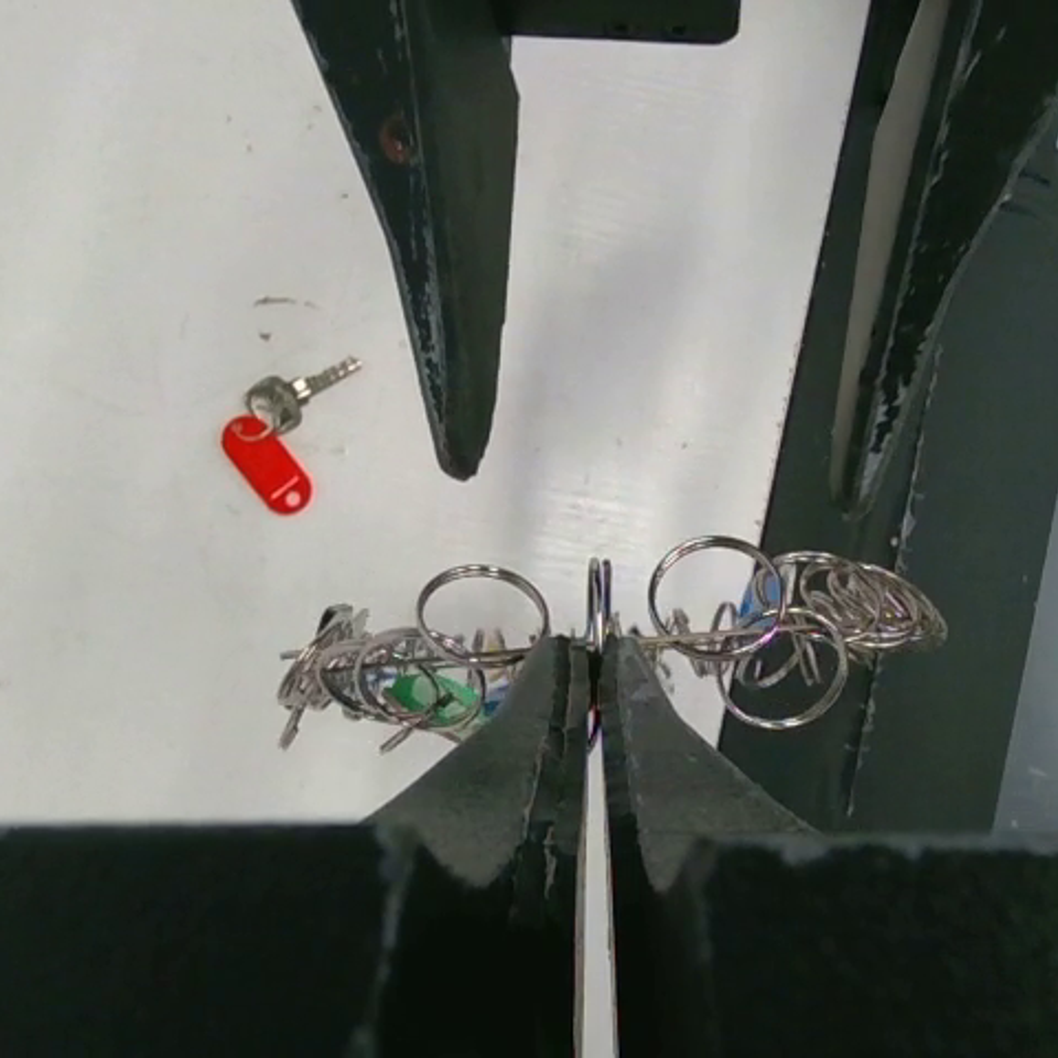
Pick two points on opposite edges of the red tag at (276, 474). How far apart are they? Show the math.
Physical size ~ 4.8 cm
Opposite edges: (233, 419), (302, 508)
Size in the image = sqrt((302 - 233)**2 + (508 - 419)**2) = 113 px
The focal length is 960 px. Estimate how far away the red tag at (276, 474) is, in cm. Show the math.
Depth = focal length * physical size / size in the image = 960 * 4.8 / 113 = 40.8 cm
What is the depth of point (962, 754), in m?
0.42
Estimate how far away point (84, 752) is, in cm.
40.7
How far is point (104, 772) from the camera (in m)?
0.41
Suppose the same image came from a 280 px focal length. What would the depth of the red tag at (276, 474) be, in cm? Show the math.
Depth = focal length * physical size / size in the image = 280 * 4.8 / 113 = 11.9 cm
